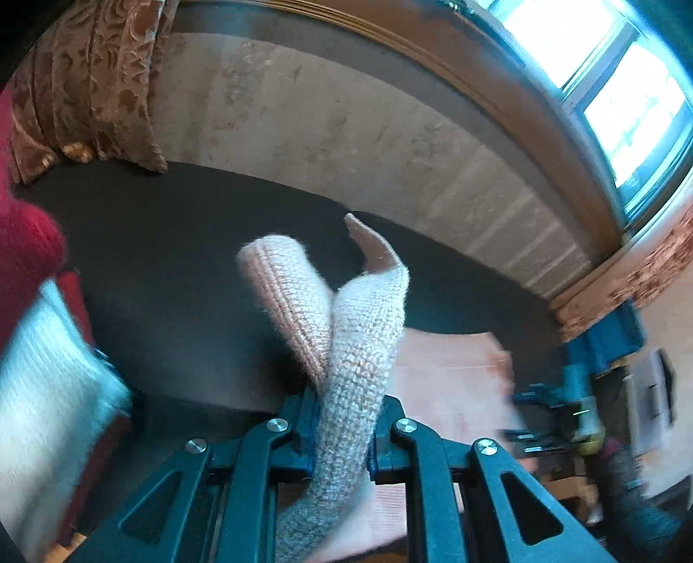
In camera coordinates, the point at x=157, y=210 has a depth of 32.4 centimetres.
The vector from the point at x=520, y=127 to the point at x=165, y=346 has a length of 73.6 centimetres.
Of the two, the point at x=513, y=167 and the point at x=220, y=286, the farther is the point at x=513, y=167.
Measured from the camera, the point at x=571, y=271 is 78.9 centimetres away.
